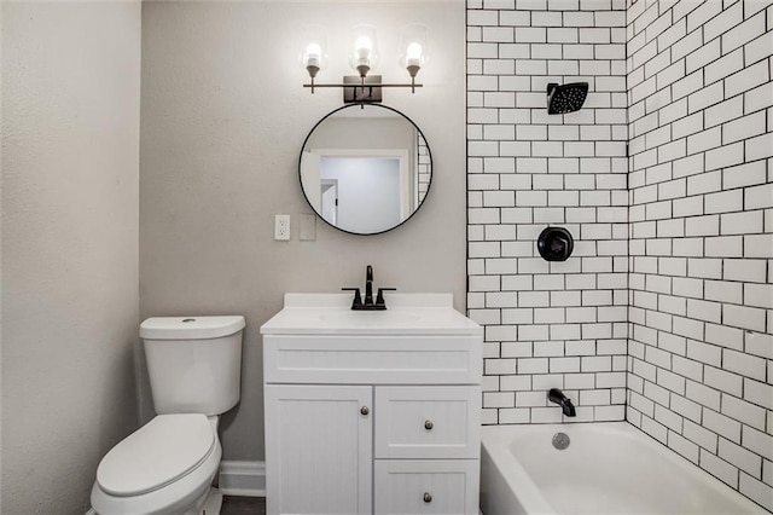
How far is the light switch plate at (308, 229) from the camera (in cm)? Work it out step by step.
Edges: (307, 213), (306, 241)
Actual size ≈ 13.4 cm
Size in the image = √((307 − 306)² + (241 − 213)²) = 28 px
Focal length ≈ 370 px
Distance = focal length × actual size / size in the image = 370 × 13.4 / 28 = 177.1 cm
